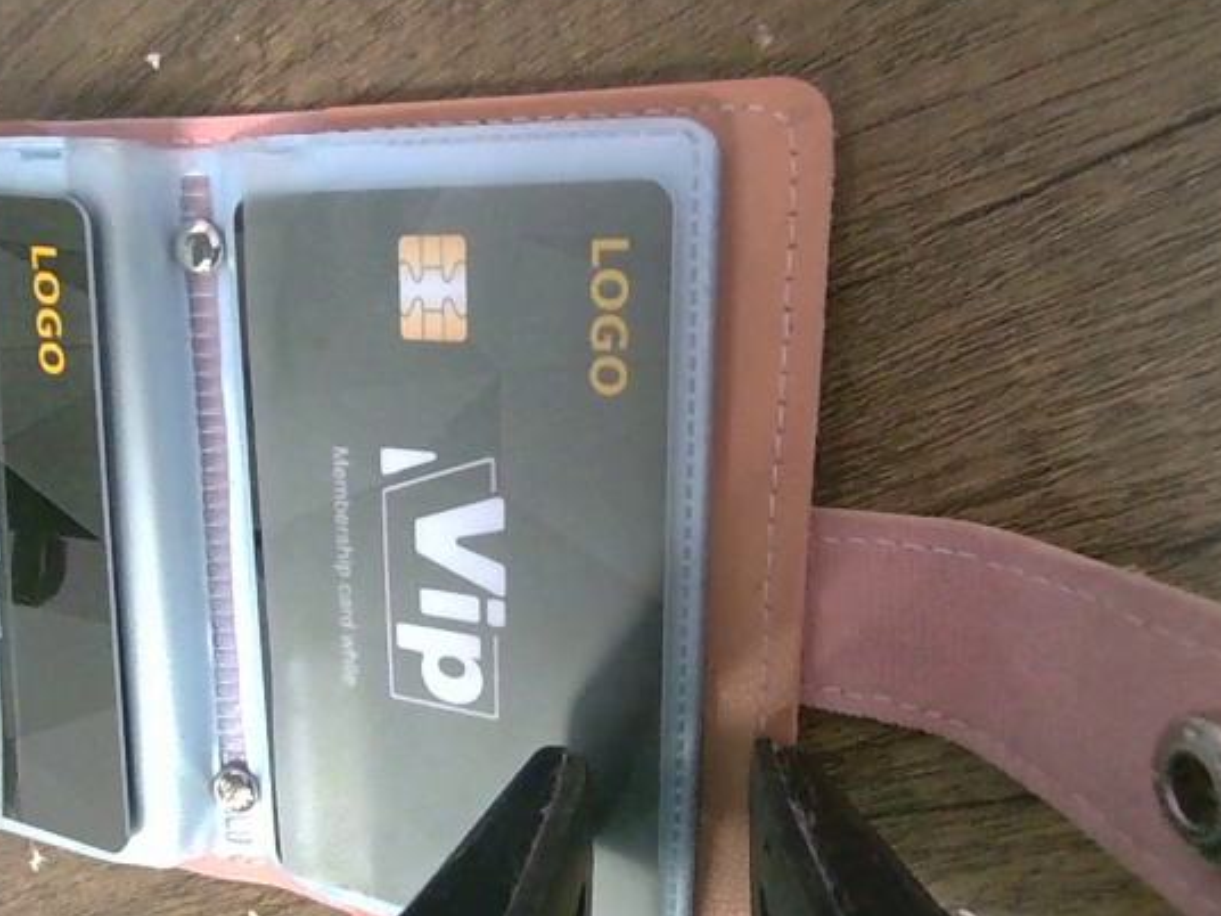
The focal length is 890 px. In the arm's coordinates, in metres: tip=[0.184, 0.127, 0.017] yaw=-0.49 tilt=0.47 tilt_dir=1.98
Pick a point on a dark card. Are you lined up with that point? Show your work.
Dark card: pixel (33, 242)
Going straight down, the gripper lands at: (668, 801)
Offset right in the picture: about -0.075 m
Offset up in the picture: about 0.061 m
Picture right, in the arm's axes = (cos(yaw), sin(yaw)) = (cos(-0.49), sin(-0.49)) = (0.882, -0.471)
Picture up, in the arm's axes = (-sin(yaw), cos(yaw)) = (0.471, 0.882)
Move = offset right * picture right + offset up * picture up = -0.075 * (0.882, -0.471) + 0.061 * (0.471, 0.882) = (-0.037, 0.089) m
New position = tip + move = (0.184, 0.127) + (-0.037, 0.089) = (0.147, 0.216) m
Length of the move = sqrt((-0.037)^2 + 0.089^2) = 0.096 m
Lined up (within 0.02 m)? 0.096 >= 0.02, so no
